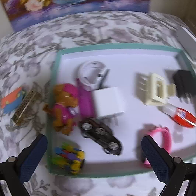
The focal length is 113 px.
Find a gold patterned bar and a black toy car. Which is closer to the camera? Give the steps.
Gold patterned bar: pixel (24, 106), depth: about 19.8 cm
Black toy car: pixel (100, 136), depth: about 14.6 cm
Compare the depths: 14.6 < 19.8
Closer to the camera: black toy car
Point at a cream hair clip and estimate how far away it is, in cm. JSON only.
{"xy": [154, 90], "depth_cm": 15.9}
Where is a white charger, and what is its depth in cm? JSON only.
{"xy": [109, 102], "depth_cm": 16.5}
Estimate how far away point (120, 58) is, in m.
0.224
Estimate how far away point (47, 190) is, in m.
0.149
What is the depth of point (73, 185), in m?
0.151
